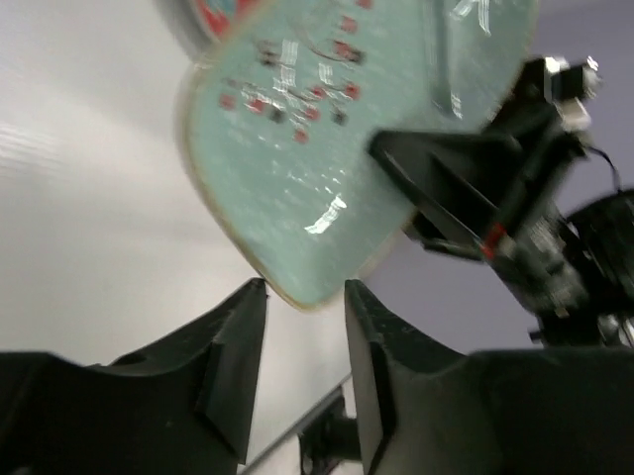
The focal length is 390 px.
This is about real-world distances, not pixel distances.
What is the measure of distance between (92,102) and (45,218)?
84mm

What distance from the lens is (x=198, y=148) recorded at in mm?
119

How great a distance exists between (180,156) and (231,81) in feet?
0.74

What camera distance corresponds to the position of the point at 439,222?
0.21 metres

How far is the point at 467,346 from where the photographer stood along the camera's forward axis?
2.626 feet

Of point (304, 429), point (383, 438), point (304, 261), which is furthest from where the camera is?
point (304, 429)

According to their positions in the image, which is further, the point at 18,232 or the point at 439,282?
the point at 439,282

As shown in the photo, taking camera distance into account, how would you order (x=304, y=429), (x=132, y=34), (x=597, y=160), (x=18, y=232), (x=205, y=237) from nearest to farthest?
(x=18, y=232), (x=132, y=34), (x=205, y=237), (x=304, y=429), (x=597, y=160)

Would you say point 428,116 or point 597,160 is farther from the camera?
point 597,160

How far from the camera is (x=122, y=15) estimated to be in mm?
275

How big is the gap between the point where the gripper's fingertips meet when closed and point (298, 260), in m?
0.02

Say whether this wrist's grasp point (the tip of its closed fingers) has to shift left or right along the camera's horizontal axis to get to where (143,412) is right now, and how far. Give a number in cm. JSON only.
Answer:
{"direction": "left", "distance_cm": 1.8}

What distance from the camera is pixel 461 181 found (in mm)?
206

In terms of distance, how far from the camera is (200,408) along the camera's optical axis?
0.07m

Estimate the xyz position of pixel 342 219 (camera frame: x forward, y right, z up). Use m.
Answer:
(0.185, 0.011, 0.011)

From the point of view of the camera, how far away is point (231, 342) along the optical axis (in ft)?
0.30

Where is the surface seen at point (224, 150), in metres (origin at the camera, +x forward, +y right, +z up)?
(0.128, -0.032, 0.031)

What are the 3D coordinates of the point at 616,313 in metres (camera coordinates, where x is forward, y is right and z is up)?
(0.263, 0.204, -0.048)

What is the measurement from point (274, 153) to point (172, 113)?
0.695 ft

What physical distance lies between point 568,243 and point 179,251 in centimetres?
28.5

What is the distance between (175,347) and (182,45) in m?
0.34

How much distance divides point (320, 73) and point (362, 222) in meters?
0.07

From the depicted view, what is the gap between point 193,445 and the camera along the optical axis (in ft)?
0.22

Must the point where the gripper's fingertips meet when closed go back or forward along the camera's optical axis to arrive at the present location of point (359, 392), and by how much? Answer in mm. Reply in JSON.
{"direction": "back", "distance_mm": 48}

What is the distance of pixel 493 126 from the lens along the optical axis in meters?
0.22

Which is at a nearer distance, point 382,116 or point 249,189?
point 249,189

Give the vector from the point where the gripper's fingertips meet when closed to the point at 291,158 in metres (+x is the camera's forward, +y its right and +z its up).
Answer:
(0.007, -0.006, 0.050)
